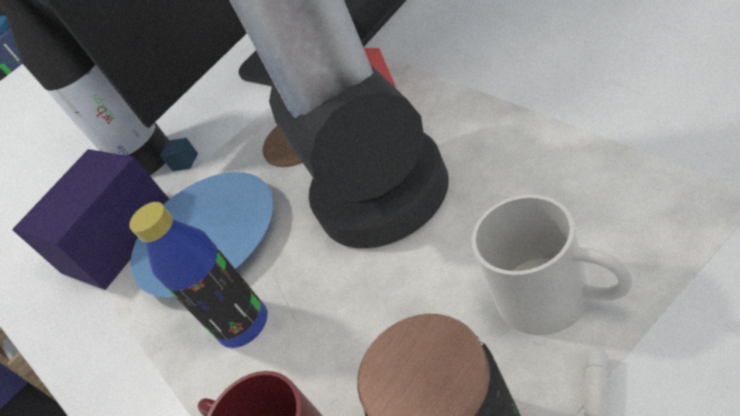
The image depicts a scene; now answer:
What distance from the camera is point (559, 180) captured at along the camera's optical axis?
0.610m

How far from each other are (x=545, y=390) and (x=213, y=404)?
233mm

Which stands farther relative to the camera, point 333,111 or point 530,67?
point 530,67

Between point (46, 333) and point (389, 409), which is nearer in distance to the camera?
point (389, 409)

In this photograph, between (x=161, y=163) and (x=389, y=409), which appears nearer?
(x=389, y=409)

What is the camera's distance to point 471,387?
38.6cm

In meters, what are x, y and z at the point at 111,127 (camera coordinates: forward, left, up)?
(0.807, 0.303, 0.095)

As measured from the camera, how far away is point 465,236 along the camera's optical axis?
0.607 meters

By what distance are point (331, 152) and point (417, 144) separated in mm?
79

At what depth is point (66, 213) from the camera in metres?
0.717

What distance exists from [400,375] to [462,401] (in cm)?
4.3

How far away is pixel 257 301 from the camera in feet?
2.026

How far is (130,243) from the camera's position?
2.482ft

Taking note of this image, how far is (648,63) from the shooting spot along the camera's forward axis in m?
0.668

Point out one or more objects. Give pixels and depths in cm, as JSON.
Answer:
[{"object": "bottle", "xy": [200, 276], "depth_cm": 55.4}, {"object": "box", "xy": [91, 217], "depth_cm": 71.3}, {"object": "mug", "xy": [531, 245], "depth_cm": 54.6}, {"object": "cube", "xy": [179, 154], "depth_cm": 82.3}]

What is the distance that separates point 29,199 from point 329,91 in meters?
0.587

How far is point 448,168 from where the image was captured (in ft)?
2.206

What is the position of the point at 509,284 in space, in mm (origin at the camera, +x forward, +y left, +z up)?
(476, -97, -53)
